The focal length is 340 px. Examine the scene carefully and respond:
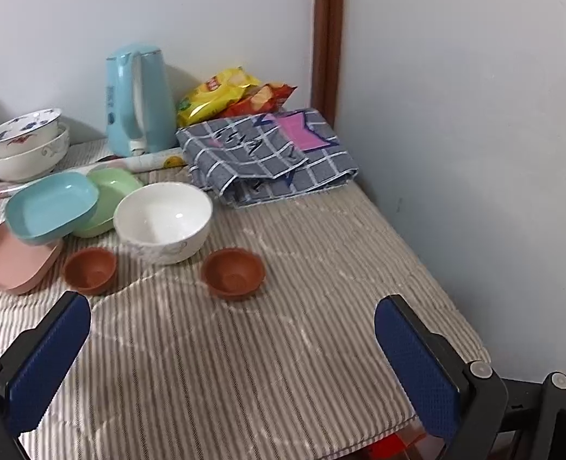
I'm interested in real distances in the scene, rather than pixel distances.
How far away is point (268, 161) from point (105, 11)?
1.521 ft

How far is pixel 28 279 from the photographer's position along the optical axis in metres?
0.343

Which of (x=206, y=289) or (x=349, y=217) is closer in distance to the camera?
(x=206, y=289)

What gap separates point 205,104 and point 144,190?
0.916 ft

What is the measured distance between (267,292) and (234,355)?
0.090 metres

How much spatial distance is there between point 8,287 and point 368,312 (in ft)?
1.500

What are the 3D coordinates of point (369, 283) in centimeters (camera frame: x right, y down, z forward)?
(11.0, 6.8, 40.8)

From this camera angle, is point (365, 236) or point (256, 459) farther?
point (365, 236)

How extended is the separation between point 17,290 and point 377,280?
17.85 inches

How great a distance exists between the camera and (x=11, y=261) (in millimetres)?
358

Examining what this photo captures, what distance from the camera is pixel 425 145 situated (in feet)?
1.756

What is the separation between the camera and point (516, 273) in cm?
39.2

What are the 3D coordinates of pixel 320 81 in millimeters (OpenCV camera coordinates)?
(101, -358, 762)

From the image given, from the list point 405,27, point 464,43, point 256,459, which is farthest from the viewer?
point 405,27

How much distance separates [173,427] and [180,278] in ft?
0.606

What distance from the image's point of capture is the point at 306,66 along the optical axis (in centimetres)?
75.8

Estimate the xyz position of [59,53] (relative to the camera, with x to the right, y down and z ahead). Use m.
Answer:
(-0.456, -0.366, 0.509)

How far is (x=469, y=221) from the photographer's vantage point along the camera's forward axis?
0.473 metres

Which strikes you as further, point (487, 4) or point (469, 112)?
point (469, 112)

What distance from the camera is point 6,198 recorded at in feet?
1.540

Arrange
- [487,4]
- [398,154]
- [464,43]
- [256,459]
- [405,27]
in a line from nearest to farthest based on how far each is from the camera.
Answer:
[256,459], [487,4], [464,43], [405,27], [398,154]

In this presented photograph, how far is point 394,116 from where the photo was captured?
1.947 ft

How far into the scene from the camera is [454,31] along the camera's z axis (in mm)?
390
